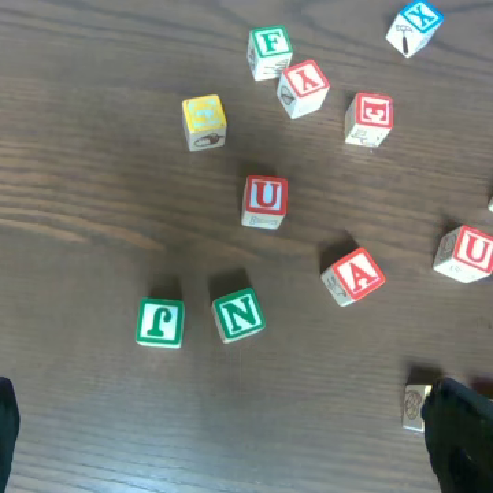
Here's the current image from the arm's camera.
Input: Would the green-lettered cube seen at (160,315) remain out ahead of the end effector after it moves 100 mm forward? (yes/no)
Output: Yes.
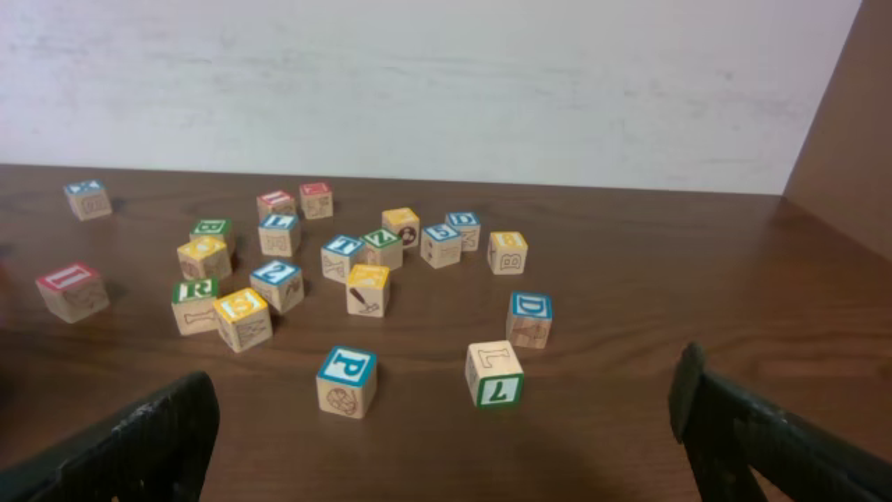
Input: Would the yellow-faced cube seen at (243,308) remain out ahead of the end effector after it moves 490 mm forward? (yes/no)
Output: No.
